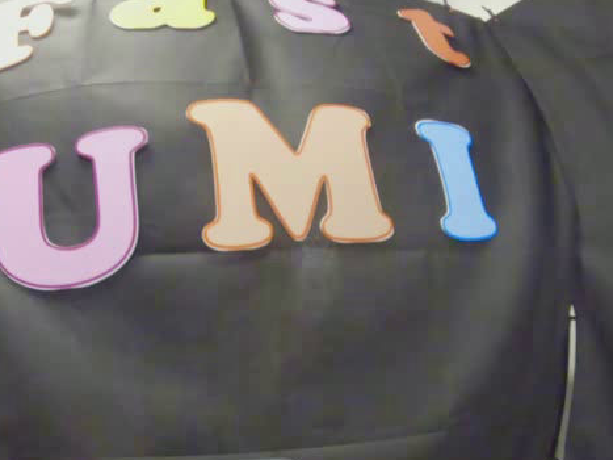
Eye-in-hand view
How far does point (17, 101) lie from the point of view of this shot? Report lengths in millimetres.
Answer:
Roughly 568 mm.
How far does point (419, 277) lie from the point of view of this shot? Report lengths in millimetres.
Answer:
Roughly 653 mm.
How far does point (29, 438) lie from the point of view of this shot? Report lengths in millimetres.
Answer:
Roughly 433 mm.
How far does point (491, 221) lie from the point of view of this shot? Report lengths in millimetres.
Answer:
Roughly 728 mm.
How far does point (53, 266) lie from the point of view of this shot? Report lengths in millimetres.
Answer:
Roughly 508 mm.
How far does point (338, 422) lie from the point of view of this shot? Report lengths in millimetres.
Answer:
Roughly 559 mm.
